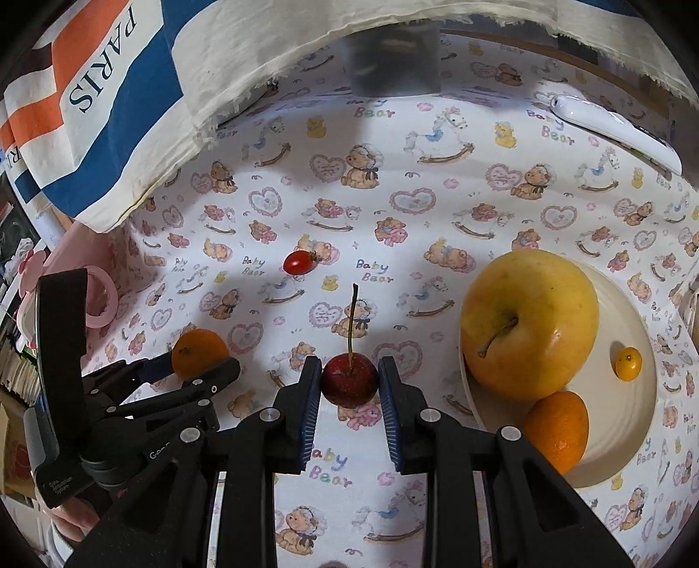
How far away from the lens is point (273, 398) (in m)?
0.18

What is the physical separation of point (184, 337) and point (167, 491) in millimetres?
161

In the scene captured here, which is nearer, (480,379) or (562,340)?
(562,340)

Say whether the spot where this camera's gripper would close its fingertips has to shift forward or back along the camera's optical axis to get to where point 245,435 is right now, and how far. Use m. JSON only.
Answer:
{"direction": "back", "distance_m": 0.063}

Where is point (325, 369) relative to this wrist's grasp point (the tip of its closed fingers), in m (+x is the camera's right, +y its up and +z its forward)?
(-0.012, 0.003, -0.014)

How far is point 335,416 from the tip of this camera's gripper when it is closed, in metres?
0.06

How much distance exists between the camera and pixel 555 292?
0.334 ft

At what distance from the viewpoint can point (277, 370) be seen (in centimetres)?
19.8

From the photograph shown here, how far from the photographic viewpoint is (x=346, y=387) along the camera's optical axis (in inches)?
4.26

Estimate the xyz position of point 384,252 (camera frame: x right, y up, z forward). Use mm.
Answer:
(33, 40, 252)

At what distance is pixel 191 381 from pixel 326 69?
310 millimetres

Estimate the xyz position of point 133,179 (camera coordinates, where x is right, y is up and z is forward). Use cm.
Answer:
(-19.6, 10.4, 16.6)

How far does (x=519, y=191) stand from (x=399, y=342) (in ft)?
0.49

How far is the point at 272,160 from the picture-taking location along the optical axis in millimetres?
191

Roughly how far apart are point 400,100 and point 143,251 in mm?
385

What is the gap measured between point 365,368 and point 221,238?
253 millimetres

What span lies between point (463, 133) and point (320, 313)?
0.586 feet

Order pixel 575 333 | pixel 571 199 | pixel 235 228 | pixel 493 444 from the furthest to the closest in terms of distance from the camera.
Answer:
pixel 235 228
pixel 571 199
pixel 575 333
pixel 493 444

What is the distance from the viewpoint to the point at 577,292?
9.8cm

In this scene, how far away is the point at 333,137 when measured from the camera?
0.549 feet

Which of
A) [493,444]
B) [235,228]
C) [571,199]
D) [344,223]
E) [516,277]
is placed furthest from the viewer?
[235,228]

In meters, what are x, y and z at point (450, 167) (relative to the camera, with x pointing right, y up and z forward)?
(0.071, 0.090, 0.165)

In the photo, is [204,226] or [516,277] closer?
[516,277]

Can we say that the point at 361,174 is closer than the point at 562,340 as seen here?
No

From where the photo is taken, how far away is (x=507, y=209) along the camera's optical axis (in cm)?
18.5

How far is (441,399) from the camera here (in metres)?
0.16

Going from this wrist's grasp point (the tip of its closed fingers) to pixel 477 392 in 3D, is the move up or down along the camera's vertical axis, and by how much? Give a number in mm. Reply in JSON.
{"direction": "down", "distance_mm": 21}
